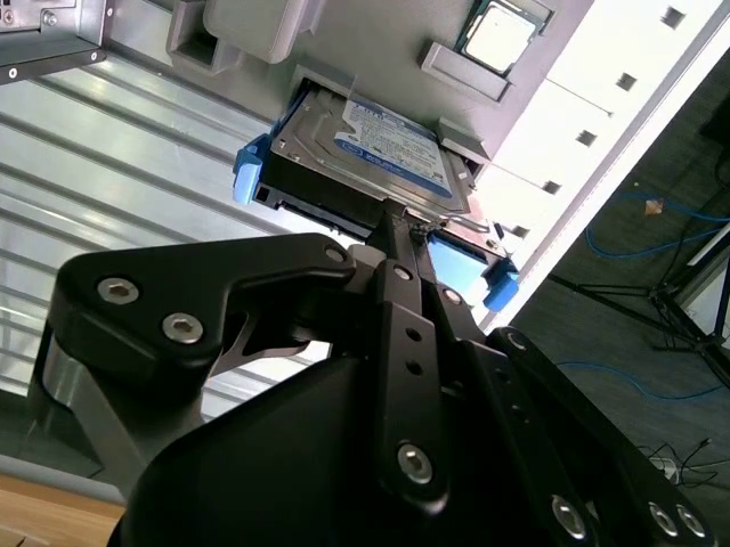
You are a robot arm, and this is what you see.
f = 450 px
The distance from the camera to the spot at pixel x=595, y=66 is 28.0cm.
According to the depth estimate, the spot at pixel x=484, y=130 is 29.7cm from the camera.
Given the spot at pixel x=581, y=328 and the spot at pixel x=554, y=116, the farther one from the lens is the spot at pixel x=581, y=328.
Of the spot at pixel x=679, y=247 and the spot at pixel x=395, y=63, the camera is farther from the spot at pixel x=679, y=247.
